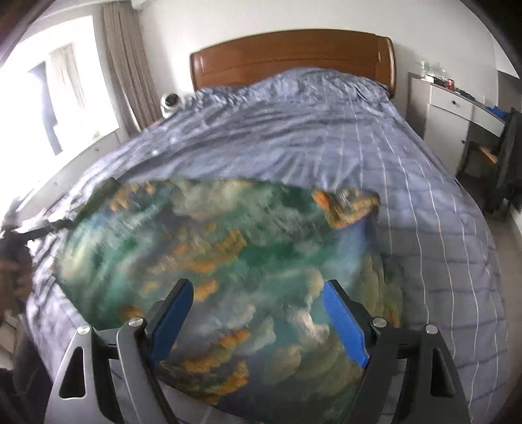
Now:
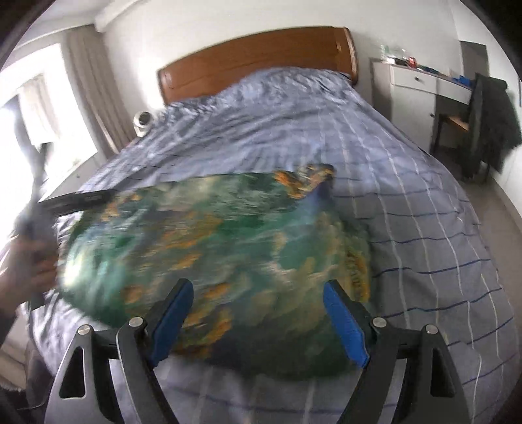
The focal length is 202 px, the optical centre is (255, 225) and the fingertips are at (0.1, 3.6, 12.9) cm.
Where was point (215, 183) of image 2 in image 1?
[244, 190]
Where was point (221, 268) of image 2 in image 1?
[244, 307]
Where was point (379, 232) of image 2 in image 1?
[413, 277]
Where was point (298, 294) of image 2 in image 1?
[327, 355]
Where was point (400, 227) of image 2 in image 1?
[432, 273]
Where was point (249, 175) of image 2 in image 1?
[284, 188]
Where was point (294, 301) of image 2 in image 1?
[321, 362]
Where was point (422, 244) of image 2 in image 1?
[450, 297]
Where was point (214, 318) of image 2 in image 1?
[229, 369]
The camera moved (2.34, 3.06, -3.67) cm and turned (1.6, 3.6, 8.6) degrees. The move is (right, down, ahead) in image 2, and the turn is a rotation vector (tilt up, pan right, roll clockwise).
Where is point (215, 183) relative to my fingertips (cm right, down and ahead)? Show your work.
Same point in image 1: (244, 190)
Lens distortion: too large to triangulate
Depth by eye ≈ 30.3 cm
Right of the camera ≈ -6.1 cm
Down from the camera ≈ -6.6 cm
Offset = (right, down, depth) − fingertips = (-6.1, -6.6, 30.3) − (0.1, 3.6, 12.9) = (-6.2, -10.2, 17.4) cm
Between the fingers? no
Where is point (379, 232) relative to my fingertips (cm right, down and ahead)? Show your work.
Same point in image 1: (413, 277)
Lens distortion: too large to triangulate
Depth by eye ≈ 21.1 cm
Right of the camera ≈ 15.0 cm
Down from the camera ≈ 0.9 cm
Offset = (right, down, depth) − fingertips = (15.0, 0.9, 21.1) − (0.1, 3.6, 12.9) = (14.9, -2.7, 8.2) cm
Between the fingers? no
